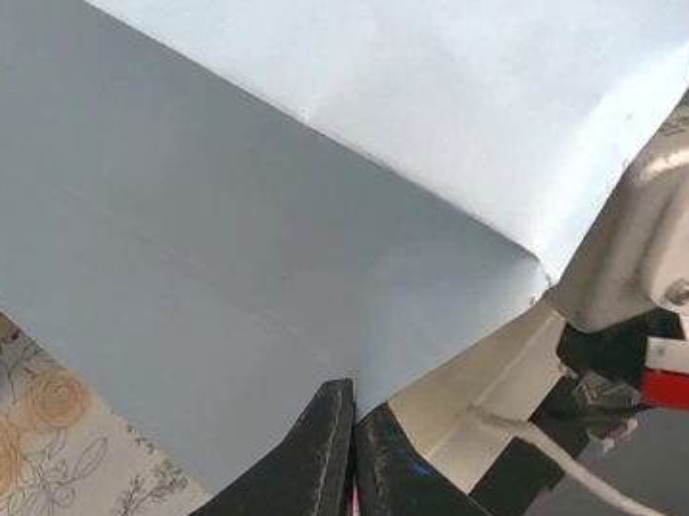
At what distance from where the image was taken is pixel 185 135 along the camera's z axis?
0.14 m

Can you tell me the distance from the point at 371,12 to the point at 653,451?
0.59 metres

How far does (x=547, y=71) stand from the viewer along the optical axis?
126 millimetres

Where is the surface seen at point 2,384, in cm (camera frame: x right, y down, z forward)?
(-13.9, 5.2, 30.4)

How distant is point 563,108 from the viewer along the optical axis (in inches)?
4.84

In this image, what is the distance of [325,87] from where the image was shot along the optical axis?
0.13 m

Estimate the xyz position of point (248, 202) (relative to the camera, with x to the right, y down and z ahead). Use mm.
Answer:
(-17, -10, 138)

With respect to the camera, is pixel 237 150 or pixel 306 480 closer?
pixel 306 480

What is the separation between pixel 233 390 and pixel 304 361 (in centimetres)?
2.4

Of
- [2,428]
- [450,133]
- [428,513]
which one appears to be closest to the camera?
[428,513]

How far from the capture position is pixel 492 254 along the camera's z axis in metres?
0.12

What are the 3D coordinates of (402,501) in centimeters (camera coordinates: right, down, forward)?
(0.7, 2.8, 8.5)

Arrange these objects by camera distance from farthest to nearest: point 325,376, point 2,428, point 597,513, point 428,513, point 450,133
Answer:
point 597,513, point 2,428, point 325,376, point 450,133, point 428,513

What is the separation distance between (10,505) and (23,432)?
0.03m

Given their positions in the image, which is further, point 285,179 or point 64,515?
point 64,515

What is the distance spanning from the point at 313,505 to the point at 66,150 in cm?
10.9

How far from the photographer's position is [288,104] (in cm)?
12.7

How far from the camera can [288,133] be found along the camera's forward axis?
0.417 ft

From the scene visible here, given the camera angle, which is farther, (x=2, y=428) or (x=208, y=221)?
(x=2, y=428)

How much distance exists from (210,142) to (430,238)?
1.81 inches

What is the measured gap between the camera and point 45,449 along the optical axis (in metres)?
0.31

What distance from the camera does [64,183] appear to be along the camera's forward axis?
6.62 inches

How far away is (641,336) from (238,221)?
0.09 metres
